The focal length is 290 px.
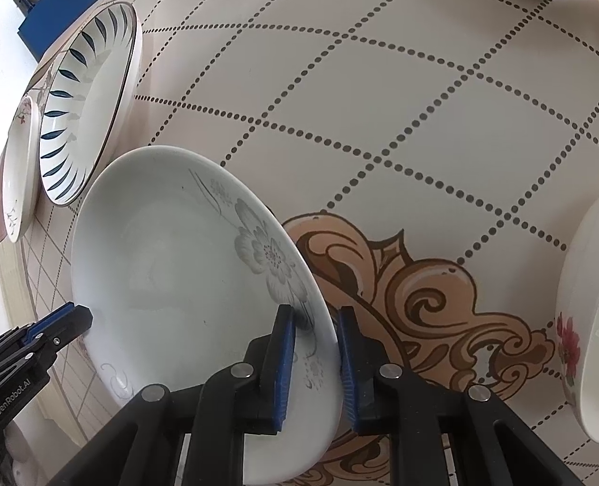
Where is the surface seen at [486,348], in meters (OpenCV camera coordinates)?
(0.087, 0.050, 0.110)

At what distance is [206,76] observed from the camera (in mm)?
149

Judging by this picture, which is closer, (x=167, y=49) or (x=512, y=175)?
(x=512, y=175)

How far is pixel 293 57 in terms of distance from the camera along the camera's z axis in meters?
0.128

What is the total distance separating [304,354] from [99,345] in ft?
0.561

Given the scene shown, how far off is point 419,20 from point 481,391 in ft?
0.513

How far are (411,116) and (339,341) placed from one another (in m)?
0.098

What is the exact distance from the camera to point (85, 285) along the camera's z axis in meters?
0.175

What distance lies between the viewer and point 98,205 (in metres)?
0.154

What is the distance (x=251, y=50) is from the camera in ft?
0.448

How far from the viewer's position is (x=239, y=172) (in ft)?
0.479

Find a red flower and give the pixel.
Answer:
(569, 345)

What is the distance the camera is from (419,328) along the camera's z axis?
4.78 inches

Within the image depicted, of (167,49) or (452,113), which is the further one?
(167,49)

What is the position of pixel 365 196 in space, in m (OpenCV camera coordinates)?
(0.029, -0.020, 0.124)

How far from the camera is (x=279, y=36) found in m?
0.130

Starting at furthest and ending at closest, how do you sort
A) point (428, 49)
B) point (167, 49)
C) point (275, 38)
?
point (167, 49) → point (275, 38) → point (428, 49)

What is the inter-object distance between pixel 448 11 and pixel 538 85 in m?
0.057
